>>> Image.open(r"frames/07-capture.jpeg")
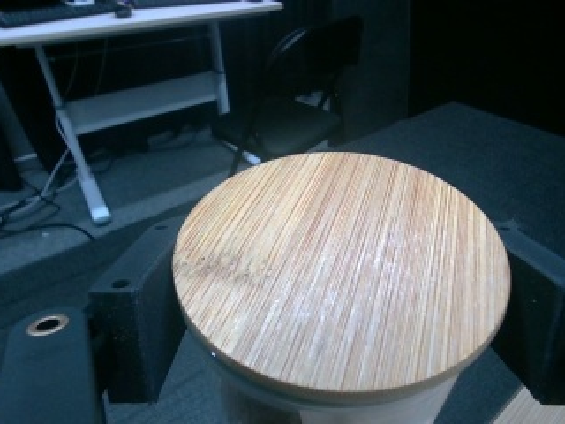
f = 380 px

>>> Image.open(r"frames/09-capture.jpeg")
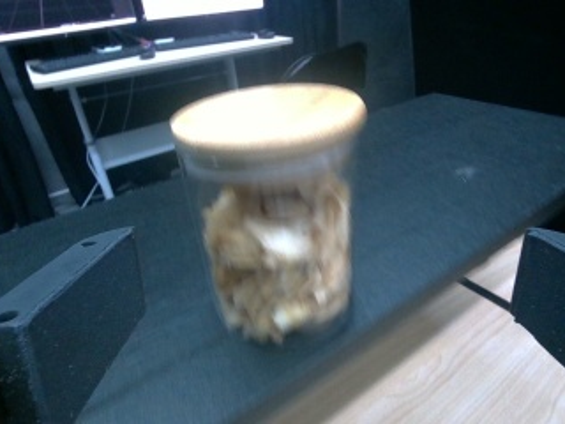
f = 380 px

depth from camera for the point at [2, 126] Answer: 1.85 meters
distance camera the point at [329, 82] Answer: 1.24 meters
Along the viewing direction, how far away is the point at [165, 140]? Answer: 1.90 meters
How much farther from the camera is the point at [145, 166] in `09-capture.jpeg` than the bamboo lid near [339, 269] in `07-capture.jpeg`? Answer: 2.07 meters
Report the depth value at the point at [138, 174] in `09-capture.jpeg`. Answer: 2.15 meters
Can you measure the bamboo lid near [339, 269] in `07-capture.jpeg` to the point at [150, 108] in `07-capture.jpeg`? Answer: 1.92 meters
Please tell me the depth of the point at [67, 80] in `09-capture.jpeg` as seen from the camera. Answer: 1.49 meters
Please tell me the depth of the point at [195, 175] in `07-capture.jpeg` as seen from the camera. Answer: 1.88 meters
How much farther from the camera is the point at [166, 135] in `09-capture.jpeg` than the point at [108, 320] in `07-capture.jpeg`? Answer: 1.85 meters
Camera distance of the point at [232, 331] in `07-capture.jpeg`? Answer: 0.06 meters
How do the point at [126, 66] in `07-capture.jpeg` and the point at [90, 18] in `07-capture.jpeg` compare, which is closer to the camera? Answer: the point at [90, 18] in `07-capture.jpeg`
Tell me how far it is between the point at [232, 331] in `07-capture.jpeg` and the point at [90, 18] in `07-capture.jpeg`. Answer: 1.81 meters
